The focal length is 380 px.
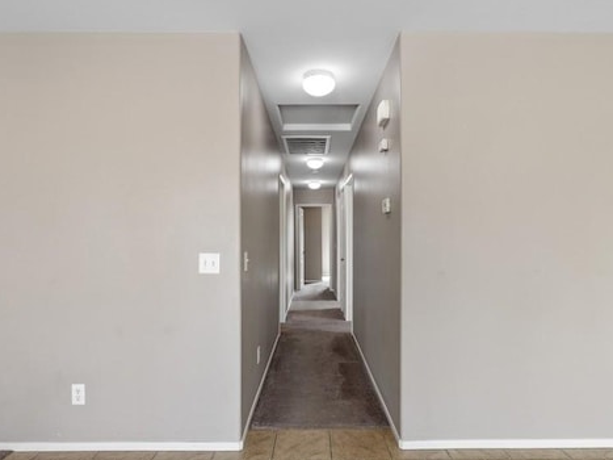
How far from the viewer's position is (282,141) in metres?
4.61

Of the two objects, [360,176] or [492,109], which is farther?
[360,176]

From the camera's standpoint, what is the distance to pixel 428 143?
225 cm

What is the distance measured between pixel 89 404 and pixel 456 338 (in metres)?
2.23

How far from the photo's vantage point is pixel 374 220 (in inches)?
124

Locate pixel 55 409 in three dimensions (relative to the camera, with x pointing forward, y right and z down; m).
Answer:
(2.26, -1.49, 1.07)

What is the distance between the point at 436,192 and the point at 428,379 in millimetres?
1121

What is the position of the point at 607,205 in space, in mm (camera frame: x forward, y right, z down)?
(2219, 1835, -146)

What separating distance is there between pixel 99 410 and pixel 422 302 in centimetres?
204

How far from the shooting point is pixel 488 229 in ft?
7.32

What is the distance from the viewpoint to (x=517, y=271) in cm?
222

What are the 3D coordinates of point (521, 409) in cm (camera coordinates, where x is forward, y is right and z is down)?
(217, 130, 108)

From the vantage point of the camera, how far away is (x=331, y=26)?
7.36ft

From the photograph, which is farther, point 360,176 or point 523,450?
point 360,176

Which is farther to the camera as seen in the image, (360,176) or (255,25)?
(360,176)

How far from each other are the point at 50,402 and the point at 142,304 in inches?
31.3

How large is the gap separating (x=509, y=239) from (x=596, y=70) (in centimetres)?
117

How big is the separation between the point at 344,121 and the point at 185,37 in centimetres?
218

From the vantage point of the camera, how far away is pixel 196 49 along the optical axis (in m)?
2.34

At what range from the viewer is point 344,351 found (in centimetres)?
412

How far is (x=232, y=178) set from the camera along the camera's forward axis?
2301 mm
